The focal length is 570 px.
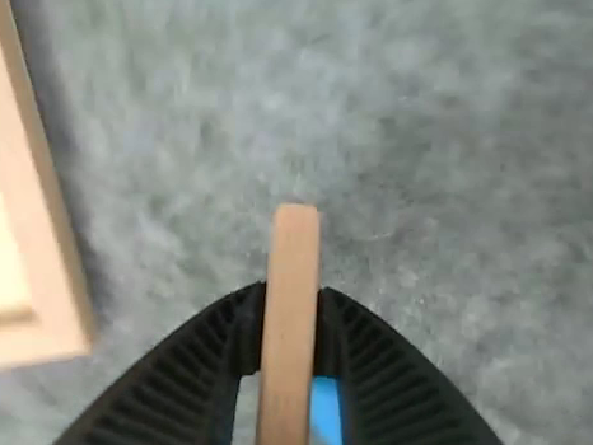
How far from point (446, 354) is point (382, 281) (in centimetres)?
2.7

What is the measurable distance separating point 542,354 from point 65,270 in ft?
0.407

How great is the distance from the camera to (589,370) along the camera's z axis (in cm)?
15.3

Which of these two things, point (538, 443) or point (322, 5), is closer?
point (322, 5)

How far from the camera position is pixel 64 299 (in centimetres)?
14.2

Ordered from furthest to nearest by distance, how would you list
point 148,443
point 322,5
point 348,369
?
point 322,5 > point 348,369 > point 148,443

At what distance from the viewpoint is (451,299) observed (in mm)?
149

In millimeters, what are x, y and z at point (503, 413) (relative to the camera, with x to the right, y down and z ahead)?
(57, 53, 157)

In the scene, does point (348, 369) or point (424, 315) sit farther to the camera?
point (424, 315)

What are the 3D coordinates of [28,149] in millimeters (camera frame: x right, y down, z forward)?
(-59, -16, 130)

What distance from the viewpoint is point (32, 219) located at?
0.451 feet

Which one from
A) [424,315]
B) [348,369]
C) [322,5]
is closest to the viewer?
[348,369]

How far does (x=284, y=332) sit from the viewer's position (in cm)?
11.2

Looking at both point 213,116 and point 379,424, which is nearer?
point 379,424

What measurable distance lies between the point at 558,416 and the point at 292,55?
121mm

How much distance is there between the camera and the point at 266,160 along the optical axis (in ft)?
0.459

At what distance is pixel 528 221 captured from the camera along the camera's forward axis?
14.3 cm

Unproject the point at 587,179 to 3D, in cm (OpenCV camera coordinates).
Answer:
(7.3, -1.1, 14.0)

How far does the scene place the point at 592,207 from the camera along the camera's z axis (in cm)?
14.2

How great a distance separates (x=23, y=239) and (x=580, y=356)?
0.476 feet

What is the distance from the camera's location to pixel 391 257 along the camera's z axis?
146 millimetres

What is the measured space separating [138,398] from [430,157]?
86mm

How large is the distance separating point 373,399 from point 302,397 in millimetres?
20
